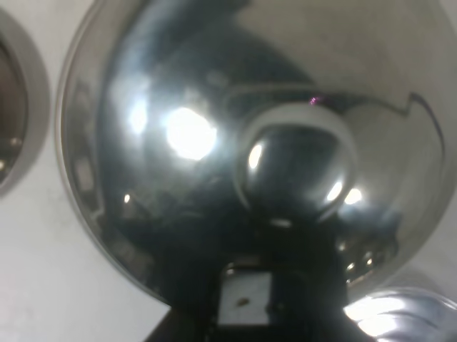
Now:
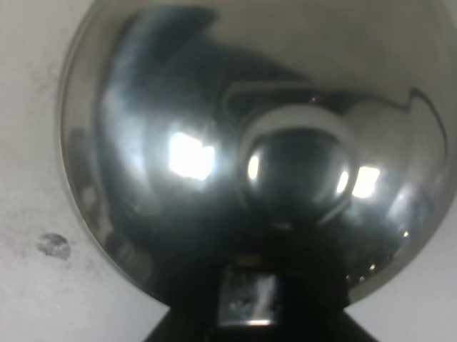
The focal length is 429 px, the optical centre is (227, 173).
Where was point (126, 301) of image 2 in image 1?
out of view
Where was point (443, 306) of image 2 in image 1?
out of view
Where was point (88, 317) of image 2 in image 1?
out of view
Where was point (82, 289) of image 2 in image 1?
out of view
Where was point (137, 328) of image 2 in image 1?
out of view
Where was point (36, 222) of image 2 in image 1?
out of view
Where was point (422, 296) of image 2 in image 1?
out of view
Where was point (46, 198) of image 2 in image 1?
out of view
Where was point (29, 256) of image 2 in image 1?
out of view
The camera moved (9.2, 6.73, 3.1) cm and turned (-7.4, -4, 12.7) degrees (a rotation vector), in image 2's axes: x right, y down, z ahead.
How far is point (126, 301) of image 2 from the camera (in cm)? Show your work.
Same point in image 1: out of view, so can't triangulate
Depth by eye ~ 16.8 cm
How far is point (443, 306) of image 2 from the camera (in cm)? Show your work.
Same point in image 1: out of view, so can't triangulate
Depth by eye ~ 17.4 cm
